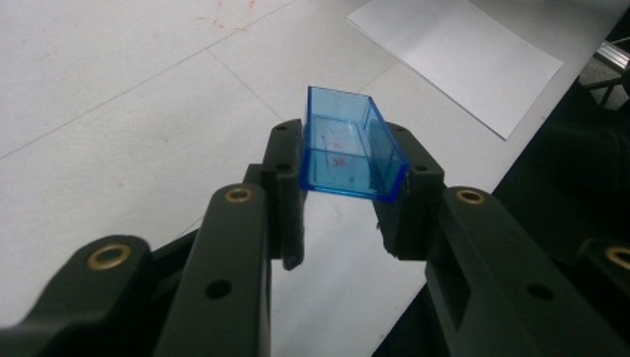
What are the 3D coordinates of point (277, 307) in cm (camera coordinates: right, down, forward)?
(-1.8, 6.2, 15.6)

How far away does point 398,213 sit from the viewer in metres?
0.09

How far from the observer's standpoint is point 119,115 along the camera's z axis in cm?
18.6

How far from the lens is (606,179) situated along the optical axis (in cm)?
21.4

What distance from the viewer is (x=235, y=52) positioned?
0.718 feet

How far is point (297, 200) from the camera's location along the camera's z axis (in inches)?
3.33

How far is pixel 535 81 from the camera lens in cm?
25.3

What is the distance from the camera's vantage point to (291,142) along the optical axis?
0.10 metres

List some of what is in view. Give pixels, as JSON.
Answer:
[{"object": "clear blue open-sided cap", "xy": [349, 145]}]

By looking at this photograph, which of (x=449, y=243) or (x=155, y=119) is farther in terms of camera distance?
(x=155, y=119)

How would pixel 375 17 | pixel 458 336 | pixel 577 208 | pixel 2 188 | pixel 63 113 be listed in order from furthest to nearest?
pixel 375 17 > pixel 577 208 > pixel 63 113 > pixel 2 188 > pixel 458 336

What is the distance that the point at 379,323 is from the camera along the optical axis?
0.16 m

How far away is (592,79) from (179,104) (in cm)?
163.7

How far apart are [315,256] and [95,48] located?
189mm

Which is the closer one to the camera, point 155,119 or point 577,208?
point 155,119

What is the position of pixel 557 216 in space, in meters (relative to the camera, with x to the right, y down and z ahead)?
(0.162, 0.025, 0.213)

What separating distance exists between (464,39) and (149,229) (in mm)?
266

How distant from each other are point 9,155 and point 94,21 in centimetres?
10.3
